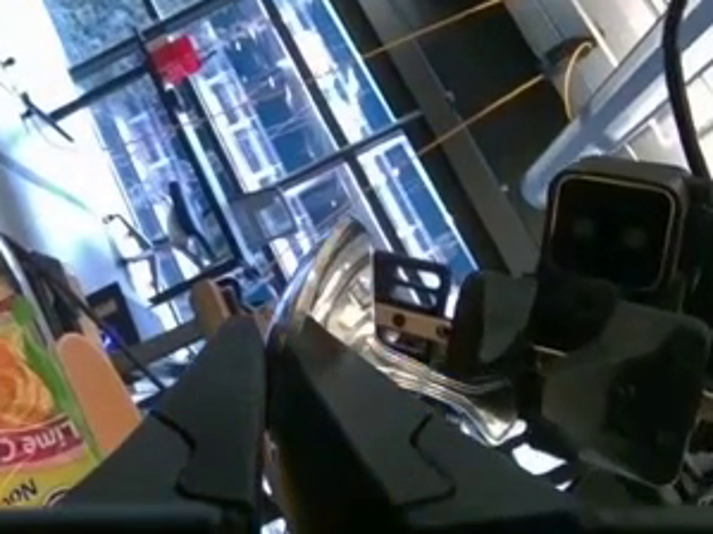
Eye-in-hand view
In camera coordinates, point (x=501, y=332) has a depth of 0.309 meters.
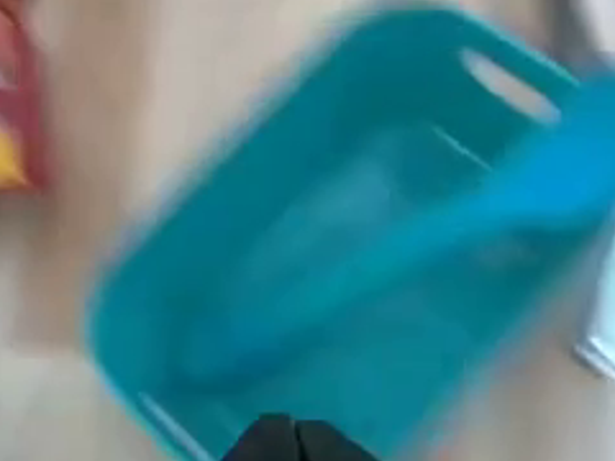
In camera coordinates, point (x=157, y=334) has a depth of 0.273 meters.
